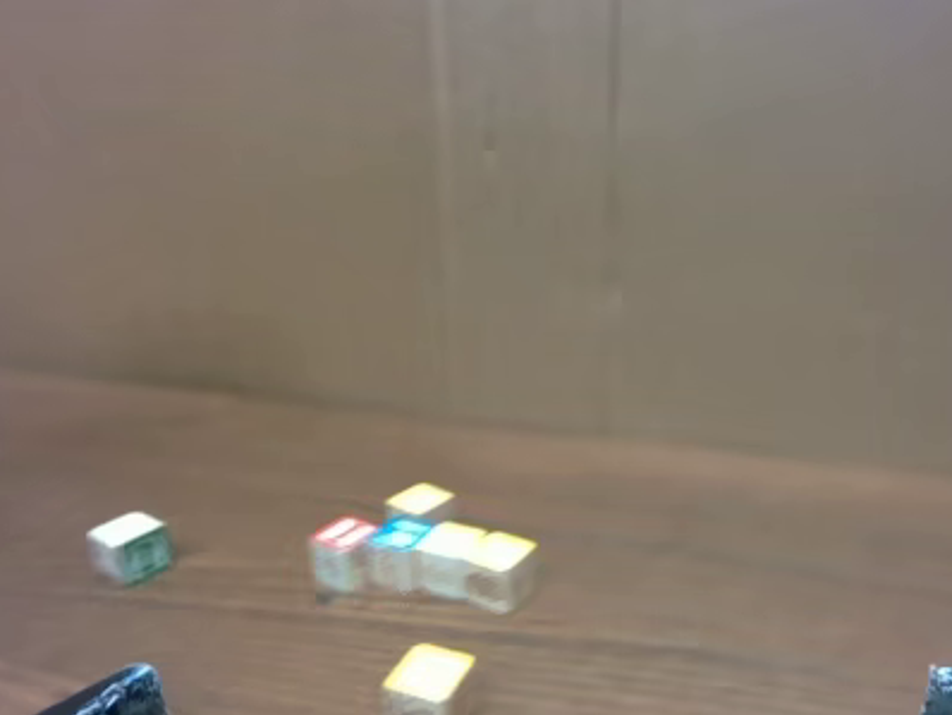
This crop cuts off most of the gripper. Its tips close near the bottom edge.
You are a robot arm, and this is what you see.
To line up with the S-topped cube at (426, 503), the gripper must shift left.
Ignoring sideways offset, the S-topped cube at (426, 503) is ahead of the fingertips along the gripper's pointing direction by 0.351 m.
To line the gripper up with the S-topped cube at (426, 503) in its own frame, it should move 0.073 m to the left and 0.176 m down.
